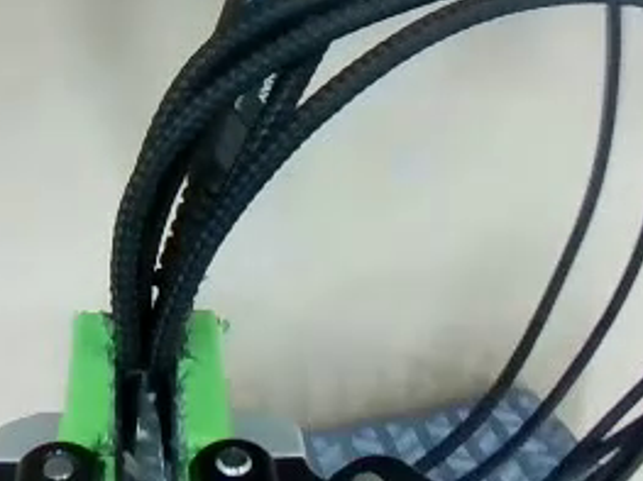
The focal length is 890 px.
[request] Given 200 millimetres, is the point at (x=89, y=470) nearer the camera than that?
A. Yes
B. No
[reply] A. Yes
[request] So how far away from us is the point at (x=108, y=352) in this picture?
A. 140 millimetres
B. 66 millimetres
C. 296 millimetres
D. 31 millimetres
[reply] A. 140 millimetres
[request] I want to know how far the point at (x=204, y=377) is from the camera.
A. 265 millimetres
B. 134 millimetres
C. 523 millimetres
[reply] B. 134 millimetres
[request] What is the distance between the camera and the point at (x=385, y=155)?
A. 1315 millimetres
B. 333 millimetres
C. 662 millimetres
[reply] B. 333 millimetres
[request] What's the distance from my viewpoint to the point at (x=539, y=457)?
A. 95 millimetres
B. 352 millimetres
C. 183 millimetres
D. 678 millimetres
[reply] B. 352 millimetres
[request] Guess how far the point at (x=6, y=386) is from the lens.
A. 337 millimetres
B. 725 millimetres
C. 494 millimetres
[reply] A. 337 millimetres
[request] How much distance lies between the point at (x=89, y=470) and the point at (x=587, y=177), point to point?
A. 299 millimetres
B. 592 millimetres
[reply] A. 299 millimetres
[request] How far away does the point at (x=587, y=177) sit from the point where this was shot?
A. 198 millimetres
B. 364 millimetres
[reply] B. 364 millimetres
